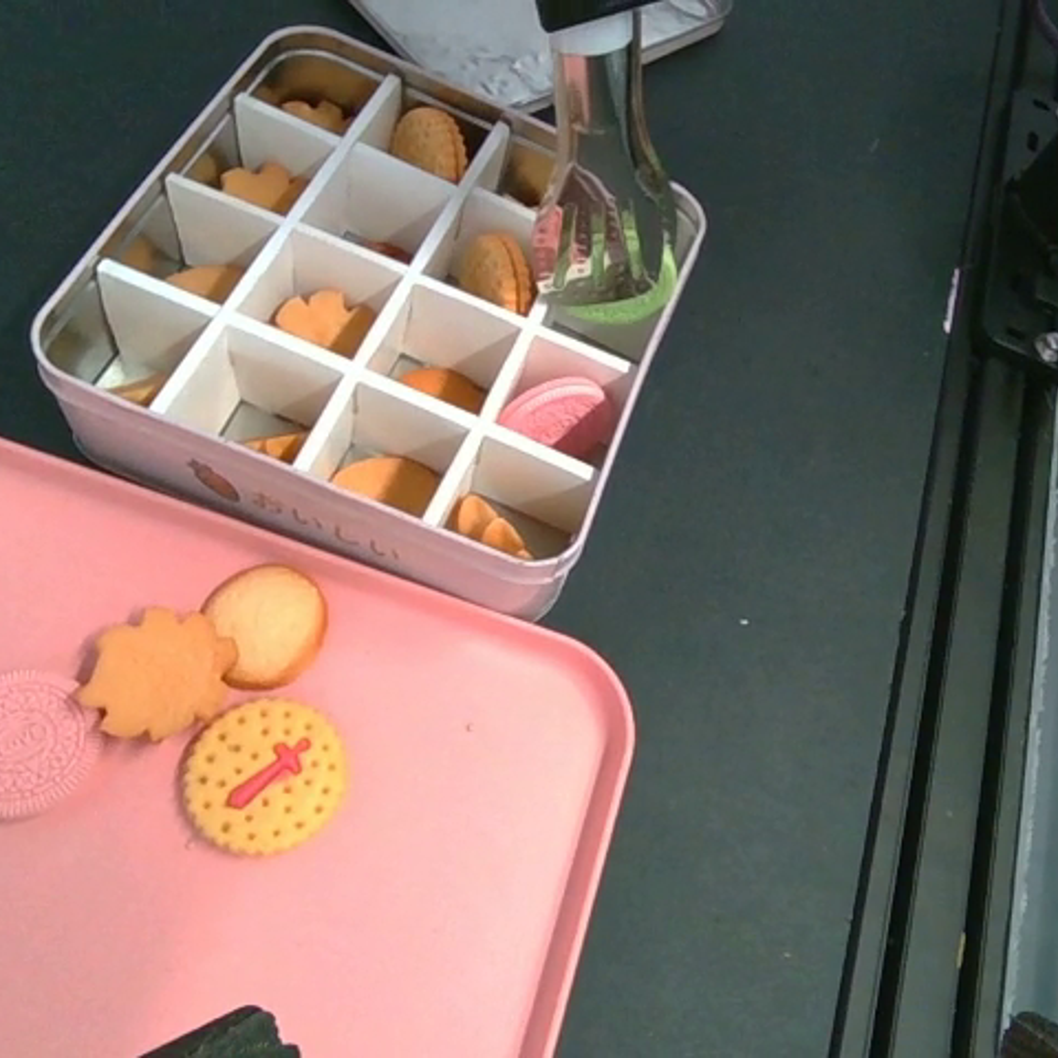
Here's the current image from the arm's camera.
To tow the pink cookie @ 18,739 further from the centre of the photo, which side of it should the rope be tied to, left or right? Format: JSON -> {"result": "left"}
If the camera wanted to lean toward the pink cookie @ 18,739, which way would it lean, right or left? Format: JSON -> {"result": "left"}
Which half of the photo could be discarded by mistake without losing the orange cookie @ 162,662, right or left? Format: JSON -> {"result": "right"}
Say the compartmented box @ 181,329 is blown rightward. Does it drift toward the middle or the edge of the image? Format: JSON -> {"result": "the middle"}
